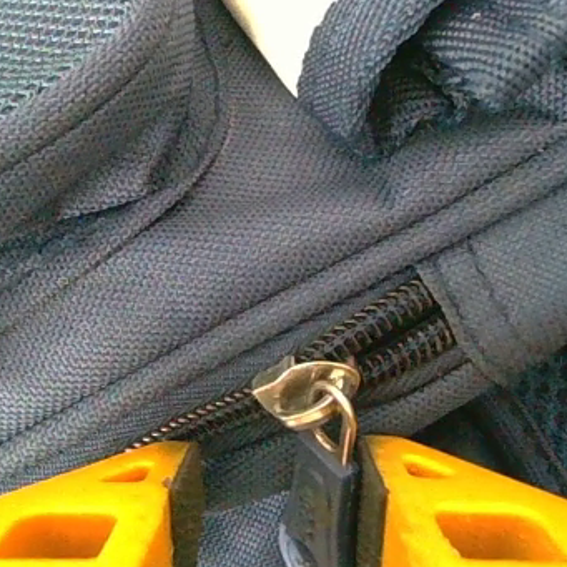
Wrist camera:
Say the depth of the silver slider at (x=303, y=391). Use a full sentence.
The range from the camera to the silver slider at (x=303, y=391) is 87 millimetres.
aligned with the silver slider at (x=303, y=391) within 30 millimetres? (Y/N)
Y
